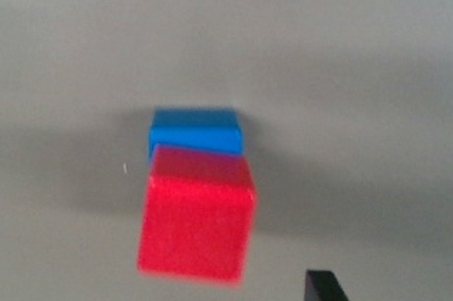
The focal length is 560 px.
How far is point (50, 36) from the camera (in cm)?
33.6
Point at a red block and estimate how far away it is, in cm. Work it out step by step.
Position in the image: (195, 215)
Opposite edges: (189, 276), (208, 152)
Apparent size = sqrt((208 - 189)^2 + (276 - 152)^2) = 125 px
Physical size ≈ 6.2 cm
Distance = focal length * physical size / apparent size = 560 * 6.2 / 125 = 27.8 cm
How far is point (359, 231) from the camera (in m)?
0.355
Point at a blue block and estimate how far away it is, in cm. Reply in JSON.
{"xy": [195, 129], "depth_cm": 30.1}
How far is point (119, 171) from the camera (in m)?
0.352
